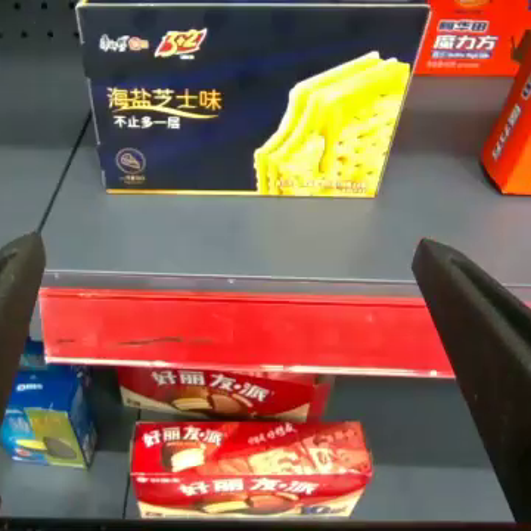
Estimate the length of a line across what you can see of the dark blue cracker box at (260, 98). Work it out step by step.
Actual size ≈ 16.7 cm
Edge pixels: (89, 98), (404, 98)
Size in pixels = 404 - 89 = 315 px
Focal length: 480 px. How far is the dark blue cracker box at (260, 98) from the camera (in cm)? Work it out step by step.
Distance from the camera = focal length * actual size / size in pixels = 480 * 16.7 / 315 = 25.4 cm
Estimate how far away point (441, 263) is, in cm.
10.9
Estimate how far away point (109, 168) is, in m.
0.29
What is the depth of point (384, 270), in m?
0.25
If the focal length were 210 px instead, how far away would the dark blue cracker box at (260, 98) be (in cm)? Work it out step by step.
Distance from the camera = focal length * actual size / size in pixels = 210 * 16.7 / 315 = 11.1 cm
